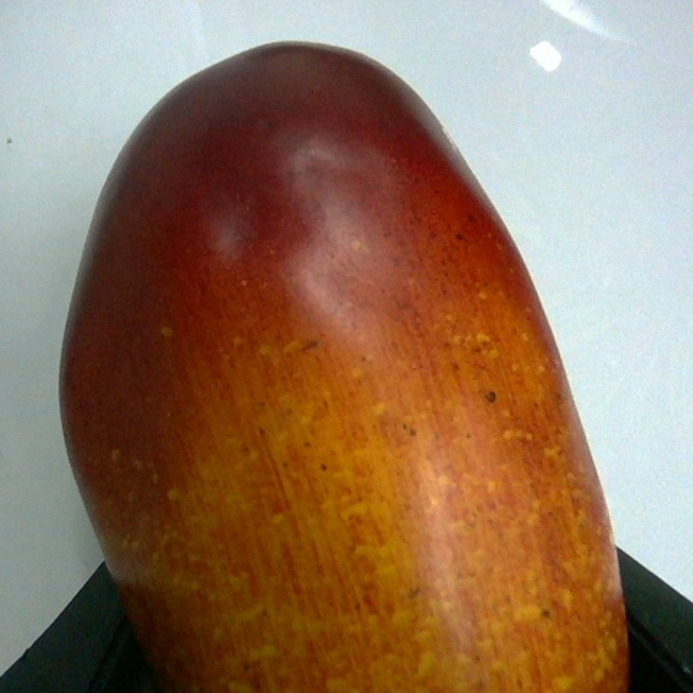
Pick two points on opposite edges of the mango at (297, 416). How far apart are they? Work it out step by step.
Physical size ~ 5.8 cm
Edge pixels: (79, 486), (551, 335)
Size in the image = sqrt((551 - 79)**2 + (486 - 335)**2) = 496 px
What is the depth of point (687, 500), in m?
0.116
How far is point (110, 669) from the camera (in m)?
0.065
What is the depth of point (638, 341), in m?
0.124
